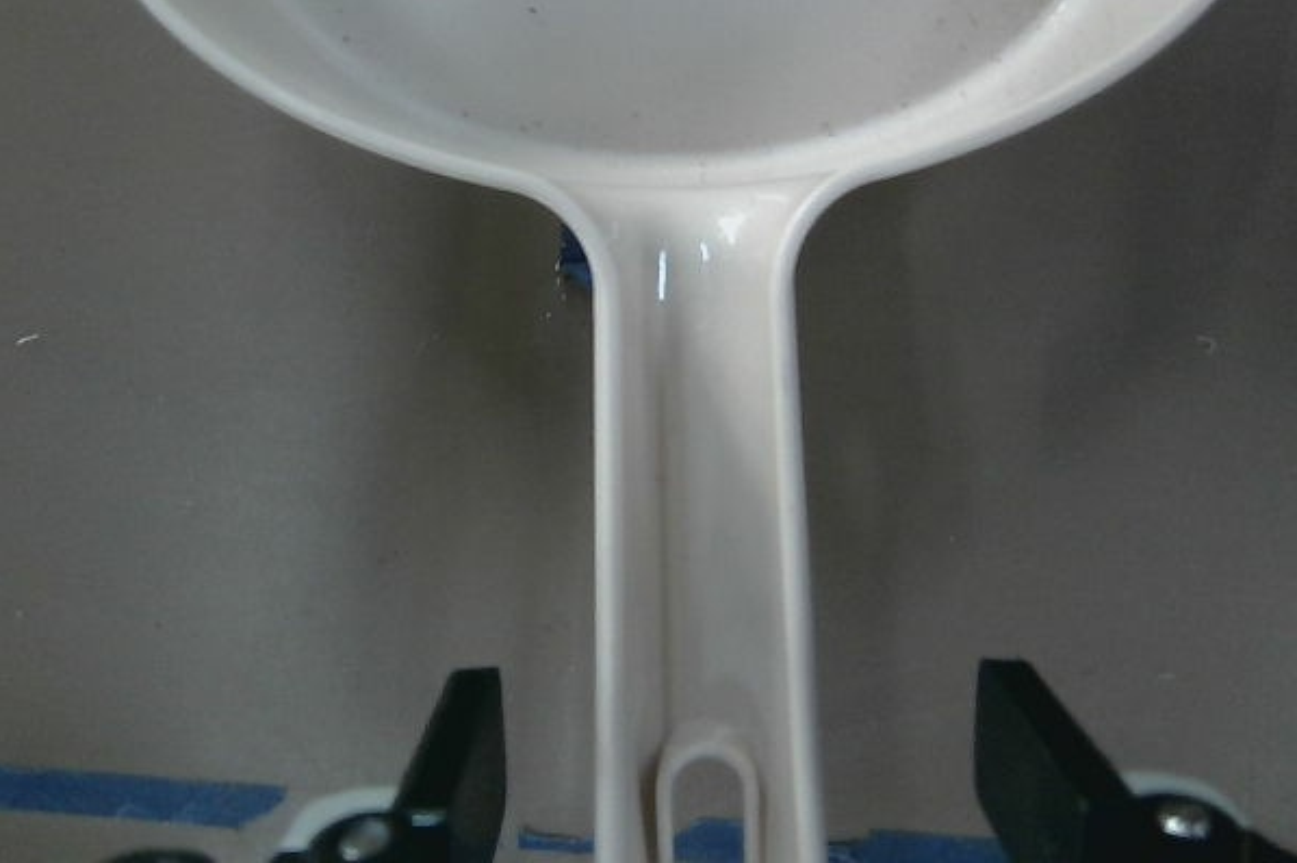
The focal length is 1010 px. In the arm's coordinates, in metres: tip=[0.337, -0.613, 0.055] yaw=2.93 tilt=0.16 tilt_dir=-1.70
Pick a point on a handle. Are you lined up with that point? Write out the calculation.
Handle: at (705, 662)
Spot straight below the gripper: (733, 705)
Gap right in the image ~ -0.005 m
Gap up in the image ~ 0.008 m
Image right, in the arm's axes = (cos(yaw), sin(yaw)) = (cos(2.93), sin(2.93)) = (-0.978, 0.210)
Image up, in the arm's axes = (-sin(yaw), cos(yaw)) = (-0.210, -0.978)
Move = gap right * image right + gap up * image up = -0.005 * (-0.978, 0.210) + 0.008 * (-0.210, -0.978) = (0.003, -0.009) m
Target = tip + move = (0.337, -0.613) + (0.003, -0.009) = (0.340, -0.622) m
Distance to move = sqrt(0.003**2 + (-0.009)**2) = 0.009 m
Lined up (within 0.02 m)? 0.009 < 0.02, so yes
